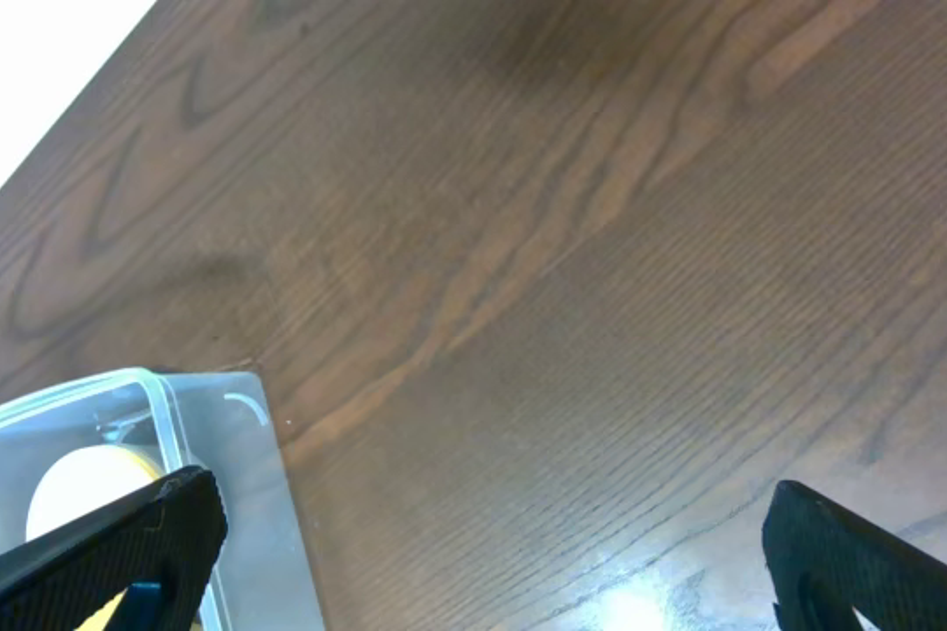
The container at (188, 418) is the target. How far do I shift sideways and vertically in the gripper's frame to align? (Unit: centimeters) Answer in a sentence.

It's 16.3 cm left and 10.9 cm down in the gripper's frame.

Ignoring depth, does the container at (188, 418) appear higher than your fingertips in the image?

Yes.

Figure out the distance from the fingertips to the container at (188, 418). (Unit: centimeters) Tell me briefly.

About 26.9 cm from the container at (188, 418).

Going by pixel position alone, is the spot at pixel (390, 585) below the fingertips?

Yes.

